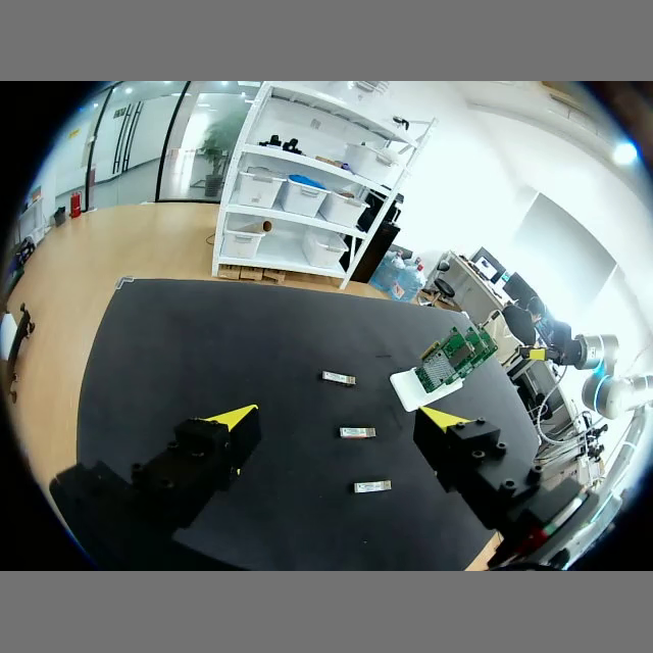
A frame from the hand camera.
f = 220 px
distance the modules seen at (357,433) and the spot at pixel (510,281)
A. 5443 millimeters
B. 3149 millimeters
B
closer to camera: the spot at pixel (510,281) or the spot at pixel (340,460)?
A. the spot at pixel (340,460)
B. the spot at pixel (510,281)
A
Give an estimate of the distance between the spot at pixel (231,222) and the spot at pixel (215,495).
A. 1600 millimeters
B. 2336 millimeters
A
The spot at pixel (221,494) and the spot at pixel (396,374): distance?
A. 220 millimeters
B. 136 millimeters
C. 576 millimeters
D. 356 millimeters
D
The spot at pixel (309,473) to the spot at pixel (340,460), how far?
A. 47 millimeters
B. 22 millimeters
A
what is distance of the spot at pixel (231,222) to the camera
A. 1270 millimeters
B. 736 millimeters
A
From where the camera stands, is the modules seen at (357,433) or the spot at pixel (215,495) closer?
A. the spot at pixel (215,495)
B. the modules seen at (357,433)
A
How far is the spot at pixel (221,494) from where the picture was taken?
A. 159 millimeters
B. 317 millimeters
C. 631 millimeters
A
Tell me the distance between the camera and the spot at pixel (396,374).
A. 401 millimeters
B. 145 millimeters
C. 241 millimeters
A
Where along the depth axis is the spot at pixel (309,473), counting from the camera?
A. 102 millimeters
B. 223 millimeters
B
